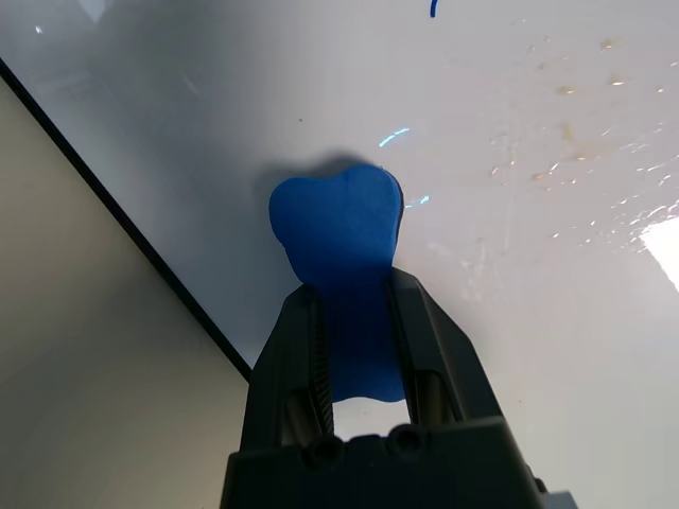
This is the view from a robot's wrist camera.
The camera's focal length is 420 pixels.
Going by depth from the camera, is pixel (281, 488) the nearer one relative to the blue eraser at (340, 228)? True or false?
True.
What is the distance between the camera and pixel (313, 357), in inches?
3.8 in.
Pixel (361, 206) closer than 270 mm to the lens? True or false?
True.
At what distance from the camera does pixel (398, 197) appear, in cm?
13.1 cm.
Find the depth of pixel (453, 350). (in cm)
9.4 cm.
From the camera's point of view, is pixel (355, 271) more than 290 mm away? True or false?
False.
